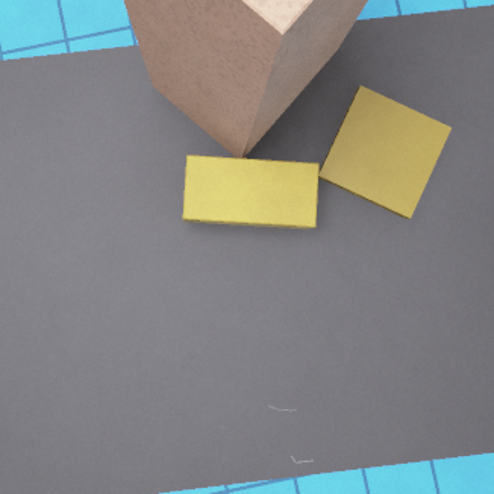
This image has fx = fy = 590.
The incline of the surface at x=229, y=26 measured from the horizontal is 90°.
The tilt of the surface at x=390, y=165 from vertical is 90°.
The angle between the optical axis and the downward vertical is 4°.
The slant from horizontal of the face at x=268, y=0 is 0°.
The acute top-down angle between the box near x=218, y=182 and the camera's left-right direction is 3°.
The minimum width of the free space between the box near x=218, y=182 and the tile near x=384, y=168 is 0.5 centimetres.
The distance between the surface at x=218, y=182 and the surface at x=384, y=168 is 11.2 centimetres.
